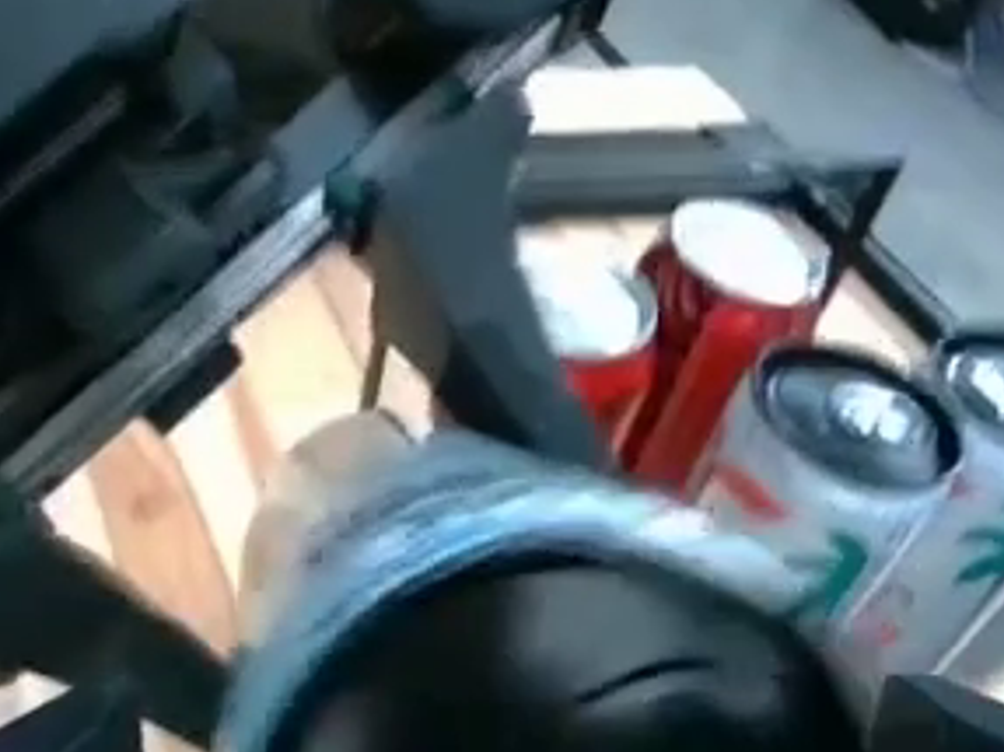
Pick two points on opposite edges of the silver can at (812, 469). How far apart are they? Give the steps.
Physical size ~ 5.2 cm
Edge pixels: (729, 406), (907, 542)
Apparent size = sqrt((907 - 729)**2 + (542 - 406)**2) = 224 px
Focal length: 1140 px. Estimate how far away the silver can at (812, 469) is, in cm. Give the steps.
Depth = focal length * physical size / apparent size = 1140 * 5.2 / 224 = 26.5 cm
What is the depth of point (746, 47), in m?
3.081
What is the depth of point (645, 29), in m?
3.014
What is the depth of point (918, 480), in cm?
26.4
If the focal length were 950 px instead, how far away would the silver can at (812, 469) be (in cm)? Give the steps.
Depth = focal length * physical size / apparent size = 950 * 5.2 / 224 = 22.1 cm
